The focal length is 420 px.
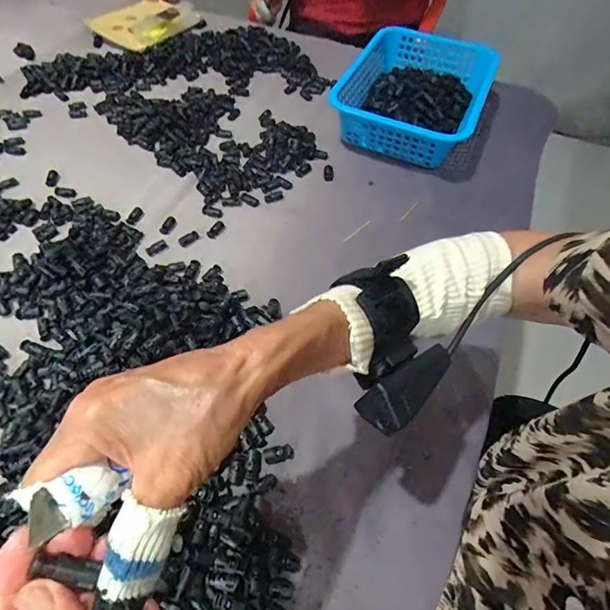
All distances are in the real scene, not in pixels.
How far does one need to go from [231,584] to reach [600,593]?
0.26m

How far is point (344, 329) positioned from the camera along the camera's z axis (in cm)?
23.7

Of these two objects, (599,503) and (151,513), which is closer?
(151,513)

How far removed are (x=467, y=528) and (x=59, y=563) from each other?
0.31 m

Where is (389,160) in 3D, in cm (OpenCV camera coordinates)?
(13.8, -23.7, 68.4)

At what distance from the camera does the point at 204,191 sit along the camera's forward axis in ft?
2.03

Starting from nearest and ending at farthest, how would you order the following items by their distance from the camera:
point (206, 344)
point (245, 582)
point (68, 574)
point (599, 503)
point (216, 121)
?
point (68, 574) → point (599, 503) → point (245, 582) → point (206, 344) → point (216, 121)

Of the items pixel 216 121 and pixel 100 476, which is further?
pixel 216 121

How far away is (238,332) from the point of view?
0.47m

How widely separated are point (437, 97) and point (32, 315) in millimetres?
673

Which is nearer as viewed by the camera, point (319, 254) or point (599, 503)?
point (599, 503)

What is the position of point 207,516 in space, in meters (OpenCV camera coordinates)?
(-0.085, 0.185, 0.365)

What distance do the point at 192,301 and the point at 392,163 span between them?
40.7 centimetres

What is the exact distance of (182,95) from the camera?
761 mm

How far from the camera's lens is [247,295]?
1.691ft

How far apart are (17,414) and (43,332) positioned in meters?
0.10

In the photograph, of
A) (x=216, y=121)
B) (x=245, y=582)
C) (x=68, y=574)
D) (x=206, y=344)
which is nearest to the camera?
(x=68, y=574)

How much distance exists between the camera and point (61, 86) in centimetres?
75.5

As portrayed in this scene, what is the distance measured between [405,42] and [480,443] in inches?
27.86

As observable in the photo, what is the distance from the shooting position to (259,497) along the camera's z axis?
386mm

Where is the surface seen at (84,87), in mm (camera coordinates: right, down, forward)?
(-401, -395, 760)

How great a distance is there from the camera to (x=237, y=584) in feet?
1.11

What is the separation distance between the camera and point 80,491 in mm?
169
